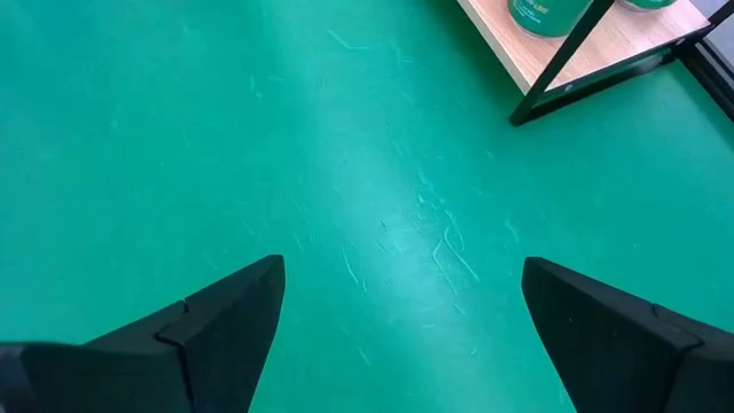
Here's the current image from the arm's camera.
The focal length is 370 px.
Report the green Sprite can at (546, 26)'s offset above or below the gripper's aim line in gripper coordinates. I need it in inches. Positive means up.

3.5

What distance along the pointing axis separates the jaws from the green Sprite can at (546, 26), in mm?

242

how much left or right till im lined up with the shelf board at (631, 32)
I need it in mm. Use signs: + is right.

222

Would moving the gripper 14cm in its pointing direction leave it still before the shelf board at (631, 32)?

Yes.

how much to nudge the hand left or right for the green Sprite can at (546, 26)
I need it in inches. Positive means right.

5.3

